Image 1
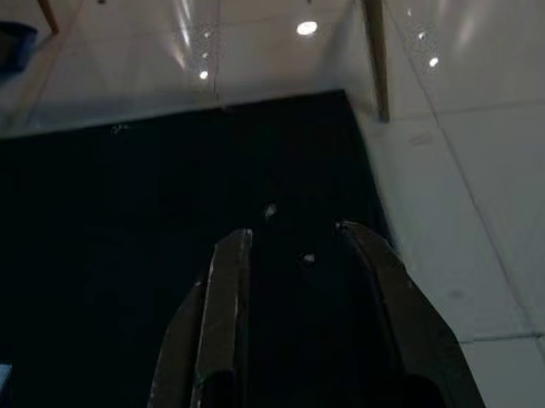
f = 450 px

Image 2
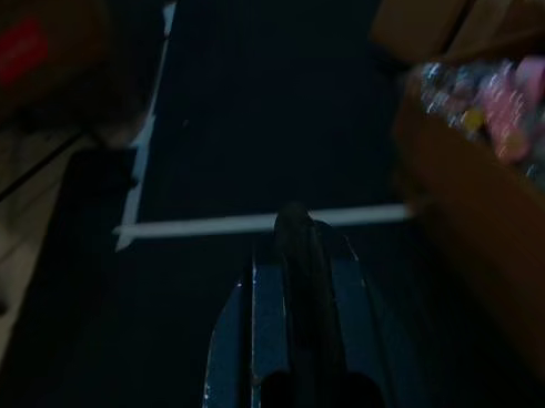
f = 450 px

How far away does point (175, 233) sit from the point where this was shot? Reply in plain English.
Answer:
Point (175, 233) sits 103.1 centimeters from the camera.
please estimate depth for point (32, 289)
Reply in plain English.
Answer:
The distance between the lens and point (32, 289) is 97.3 centimeters.
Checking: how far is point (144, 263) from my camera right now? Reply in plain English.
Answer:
Point (144, 263) sits 98.6 centimeters from the camera.
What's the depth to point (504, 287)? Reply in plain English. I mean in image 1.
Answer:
From where the picture was taken, point (504, 287) is about 81.8 centimeters away.
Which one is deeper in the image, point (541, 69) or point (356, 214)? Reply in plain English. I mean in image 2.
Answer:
From the camera's viewpoint, the farther of point (356, 214) and point (541, 69) is point (356, 214).
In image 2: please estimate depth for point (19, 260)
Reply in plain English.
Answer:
Point (19, 260) appears at a camera distance of 102.4 centimeters.
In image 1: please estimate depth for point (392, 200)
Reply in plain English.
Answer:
The distance from the camera to point (392, 200) is 94.8 centimeters.
